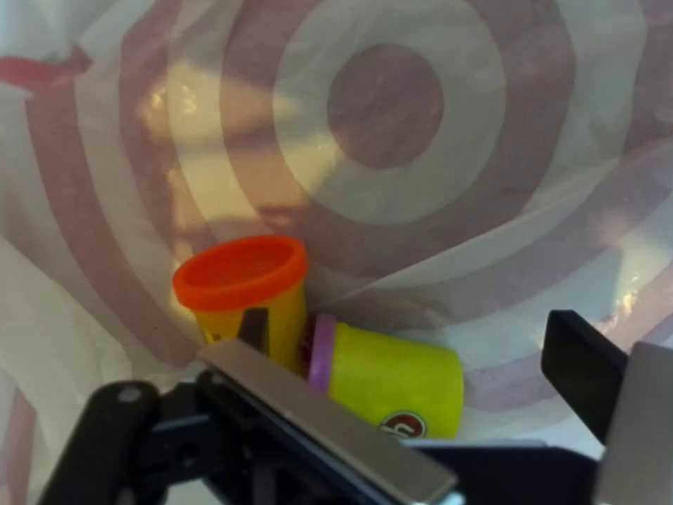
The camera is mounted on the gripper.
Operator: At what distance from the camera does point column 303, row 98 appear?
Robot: 19.5 centimeters
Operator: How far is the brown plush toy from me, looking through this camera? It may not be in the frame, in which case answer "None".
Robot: None
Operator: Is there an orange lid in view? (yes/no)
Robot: yes
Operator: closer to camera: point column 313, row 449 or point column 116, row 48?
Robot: point column 313, row 449
